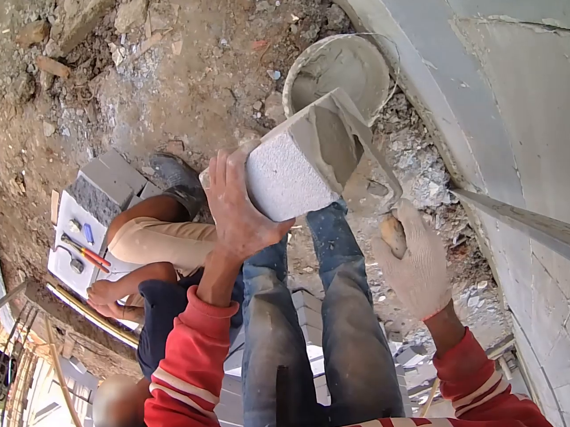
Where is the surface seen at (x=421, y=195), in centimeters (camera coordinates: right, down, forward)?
(54.1, -7.0, 98.2)

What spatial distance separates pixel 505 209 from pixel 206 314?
55.3cm

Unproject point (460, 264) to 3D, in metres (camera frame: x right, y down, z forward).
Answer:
(1.015, 0.310, 1.328)

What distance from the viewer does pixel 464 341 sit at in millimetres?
283

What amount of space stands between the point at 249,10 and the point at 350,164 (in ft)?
2.07

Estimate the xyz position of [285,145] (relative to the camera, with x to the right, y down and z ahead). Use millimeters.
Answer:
(0, -73, 283)

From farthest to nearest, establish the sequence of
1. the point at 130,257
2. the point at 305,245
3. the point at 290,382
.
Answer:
the point at 305,245
the point at 130,257
the point at 290,382

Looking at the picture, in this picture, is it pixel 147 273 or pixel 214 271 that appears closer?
pixel 214 271

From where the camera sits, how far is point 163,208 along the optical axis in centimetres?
66.2

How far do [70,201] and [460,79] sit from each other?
40.57 inches

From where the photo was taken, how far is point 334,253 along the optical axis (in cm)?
68.1

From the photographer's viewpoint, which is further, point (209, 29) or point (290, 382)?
point (209, 29)

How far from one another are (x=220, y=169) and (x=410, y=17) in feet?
1.29

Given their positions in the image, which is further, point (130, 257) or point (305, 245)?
point (305, 245)

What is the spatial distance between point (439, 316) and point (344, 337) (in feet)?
0.85

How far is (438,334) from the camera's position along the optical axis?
0.992 ft

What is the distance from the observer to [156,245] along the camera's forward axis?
600 mm

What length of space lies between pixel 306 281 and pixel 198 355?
102.6cm

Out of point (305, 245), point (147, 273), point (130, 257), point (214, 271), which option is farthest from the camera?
point (305, 245)

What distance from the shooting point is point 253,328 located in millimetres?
571

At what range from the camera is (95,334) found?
1758 millimetres

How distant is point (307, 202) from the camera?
31.9 cm

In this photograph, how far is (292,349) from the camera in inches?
21.28
